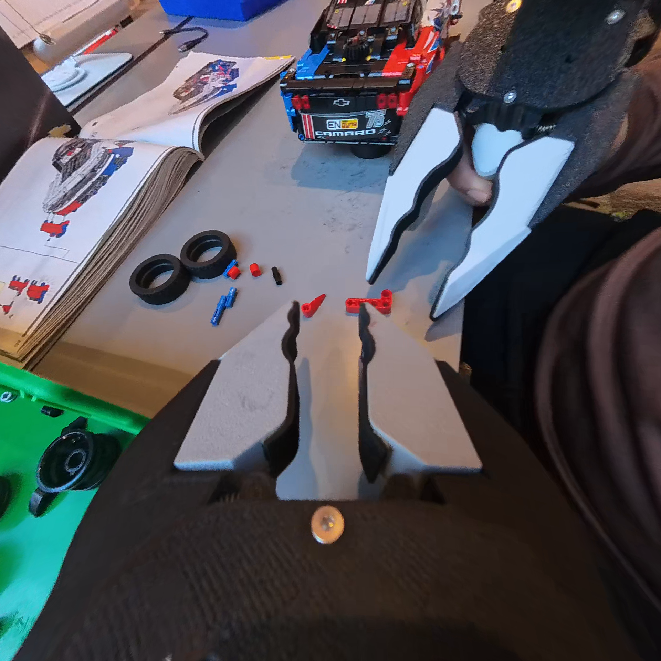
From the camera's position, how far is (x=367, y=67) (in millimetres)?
214

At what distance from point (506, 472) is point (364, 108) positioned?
26.2 centimetres

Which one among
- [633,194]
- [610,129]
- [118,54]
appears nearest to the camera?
[610,129]

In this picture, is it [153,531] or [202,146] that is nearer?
[153,531]

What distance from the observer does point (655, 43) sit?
141.1 cm

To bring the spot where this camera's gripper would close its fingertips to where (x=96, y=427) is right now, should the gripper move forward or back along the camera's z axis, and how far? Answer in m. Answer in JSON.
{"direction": "forward", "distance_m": 0.027}

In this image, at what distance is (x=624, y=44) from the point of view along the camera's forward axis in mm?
119

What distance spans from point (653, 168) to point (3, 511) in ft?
1.61

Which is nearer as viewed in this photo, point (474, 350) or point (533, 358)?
point (533, 358)

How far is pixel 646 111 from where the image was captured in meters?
0.18

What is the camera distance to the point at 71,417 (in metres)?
0.18

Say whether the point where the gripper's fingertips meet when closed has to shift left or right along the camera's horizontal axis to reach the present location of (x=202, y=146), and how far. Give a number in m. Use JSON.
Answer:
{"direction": "left", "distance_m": 0.152}

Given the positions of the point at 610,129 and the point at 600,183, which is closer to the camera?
the point at 610,129

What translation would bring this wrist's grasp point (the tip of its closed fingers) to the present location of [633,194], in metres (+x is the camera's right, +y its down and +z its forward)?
(1.145, -0.499, 0.894)

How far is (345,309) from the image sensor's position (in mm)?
197

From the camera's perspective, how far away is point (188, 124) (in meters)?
0.30

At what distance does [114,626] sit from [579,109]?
224mm

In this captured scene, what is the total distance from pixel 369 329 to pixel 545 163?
123 millimetres

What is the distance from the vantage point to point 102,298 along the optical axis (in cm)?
23.3

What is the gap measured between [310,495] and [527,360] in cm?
23.8

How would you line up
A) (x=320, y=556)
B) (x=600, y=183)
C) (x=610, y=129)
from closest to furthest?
(x=320, y=556)
(x=610, y=129)
(x=600, y=183)

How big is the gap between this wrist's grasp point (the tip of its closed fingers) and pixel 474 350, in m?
0.21

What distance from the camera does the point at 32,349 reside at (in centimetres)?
20.7

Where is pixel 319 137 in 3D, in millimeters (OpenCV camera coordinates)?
(-10, -178, 255)

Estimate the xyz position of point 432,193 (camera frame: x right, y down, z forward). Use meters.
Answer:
(0.075, -0.100, 0.202)

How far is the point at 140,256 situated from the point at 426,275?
0.25 metres

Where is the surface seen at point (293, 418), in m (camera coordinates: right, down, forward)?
(-0.010, 0.024, 0.075)
